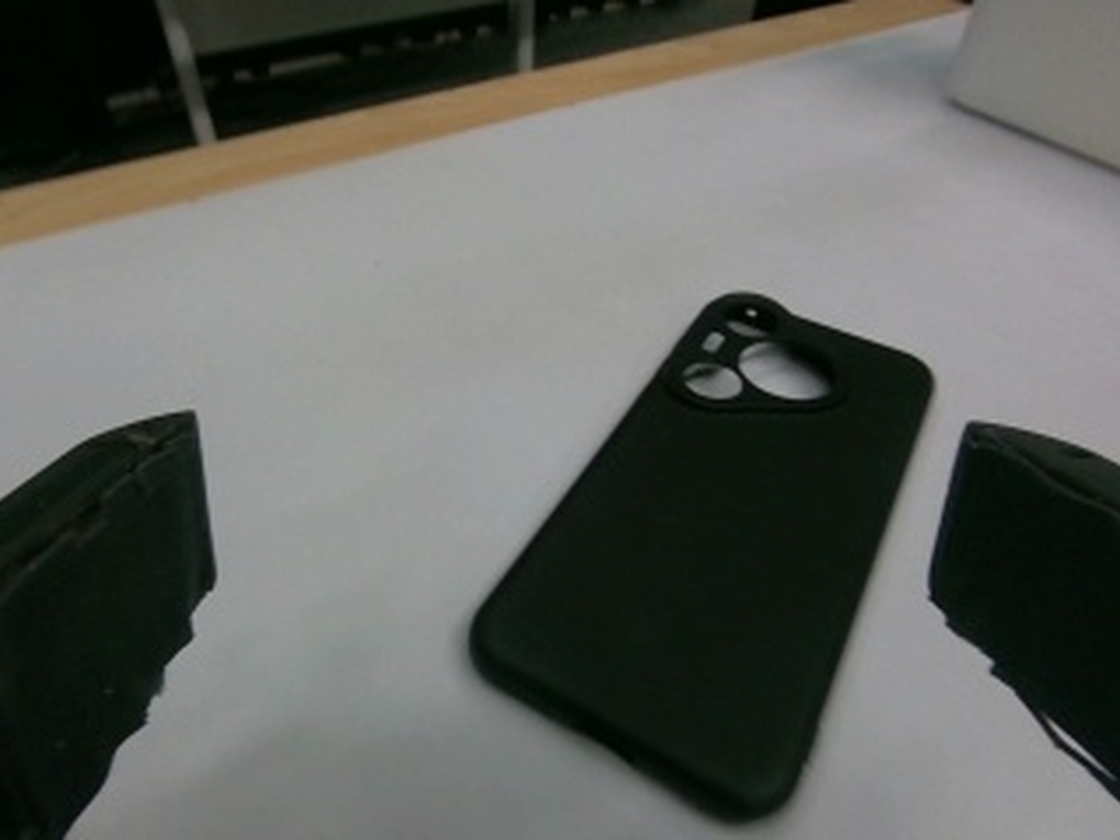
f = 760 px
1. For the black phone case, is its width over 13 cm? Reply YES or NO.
NO.
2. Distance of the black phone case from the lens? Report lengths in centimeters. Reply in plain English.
17.2 cm from the camera.
